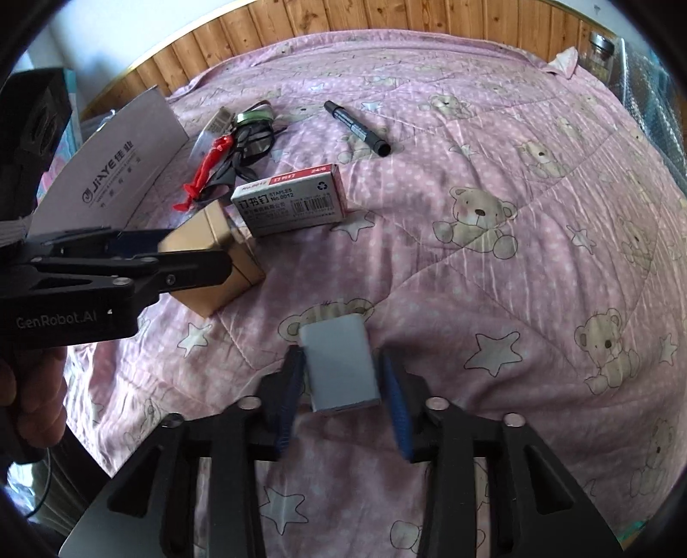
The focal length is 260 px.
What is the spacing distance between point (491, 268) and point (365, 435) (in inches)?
4.59

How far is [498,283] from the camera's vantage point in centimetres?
13.5

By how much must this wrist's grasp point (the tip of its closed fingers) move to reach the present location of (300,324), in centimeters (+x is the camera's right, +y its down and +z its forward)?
(-2.3, -1.4, 1.8)

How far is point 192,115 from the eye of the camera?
0.408m

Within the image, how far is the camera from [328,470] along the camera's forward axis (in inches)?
4.01

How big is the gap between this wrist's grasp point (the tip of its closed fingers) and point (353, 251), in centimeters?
6.7

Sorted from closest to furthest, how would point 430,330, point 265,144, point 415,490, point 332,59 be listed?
point 415,490 < point 430,330 < point 265,144 < point 332,59

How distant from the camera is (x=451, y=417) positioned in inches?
2.69

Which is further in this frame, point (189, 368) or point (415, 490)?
point (189, 368)

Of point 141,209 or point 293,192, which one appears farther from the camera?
point 141,209

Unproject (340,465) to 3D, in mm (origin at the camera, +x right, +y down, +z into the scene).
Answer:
(0, 84, 102)

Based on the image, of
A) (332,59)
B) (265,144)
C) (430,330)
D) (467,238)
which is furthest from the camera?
(332,59)

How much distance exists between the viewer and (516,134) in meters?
0.198

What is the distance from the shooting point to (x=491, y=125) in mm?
210

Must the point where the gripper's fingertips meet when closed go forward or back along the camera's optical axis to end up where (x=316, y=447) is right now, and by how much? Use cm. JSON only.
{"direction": "back", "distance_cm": 2.1}

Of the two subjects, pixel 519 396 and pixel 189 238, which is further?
pixel 189 238

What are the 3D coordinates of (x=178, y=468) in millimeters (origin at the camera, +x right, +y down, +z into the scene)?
(-43, 49, 48)

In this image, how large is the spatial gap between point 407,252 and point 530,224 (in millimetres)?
97

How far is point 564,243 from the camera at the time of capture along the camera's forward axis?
0.136 metres

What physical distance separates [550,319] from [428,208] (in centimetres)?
10.8

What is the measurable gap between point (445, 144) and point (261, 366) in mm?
231

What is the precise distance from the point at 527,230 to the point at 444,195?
65 millimetres

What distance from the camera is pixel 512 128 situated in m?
0.204

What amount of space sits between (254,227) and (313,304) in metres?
0.073

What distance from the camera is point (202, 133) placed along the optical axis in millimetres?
225

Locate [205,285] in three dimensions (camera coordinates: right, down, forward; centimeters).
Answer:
(-6.9, 0.0, 12.3)

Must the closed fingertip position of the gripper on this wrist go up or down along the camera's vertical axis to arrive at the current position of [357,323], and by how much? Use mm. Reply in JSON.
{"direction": "up", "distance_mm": 19}
